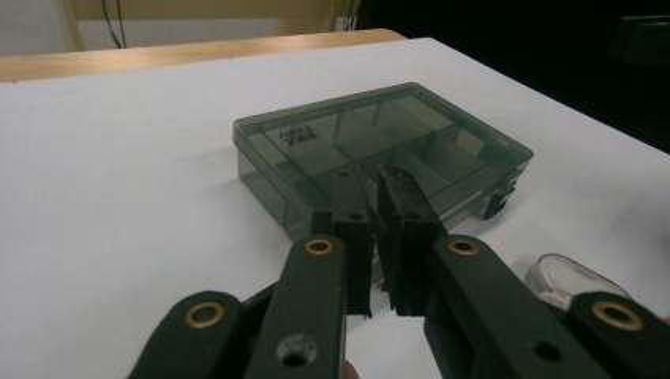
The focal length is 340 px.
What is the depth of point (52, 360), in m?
0.15
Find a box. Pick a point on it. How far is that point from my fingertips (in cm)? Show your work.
Where the fingertips would meet: at (365, 195), depth ≈ 11.2 cm
Box: at (394, 125), depth ≈ 27.9 cm
Ahead = object depth - fingertip depth = 27.9 - 11.2 = 16.7 cm
Right of the fingertips ≈ 3.8 cm
Down from the fingertips ≈ -5.4 cm
Total distance = √(ahead² + right² + down²) = √(16.7² + 3.8² + (-5.4)²) = 18.0 cm
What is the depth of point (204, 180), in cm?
24.8
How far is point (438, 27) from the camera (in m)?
1.19
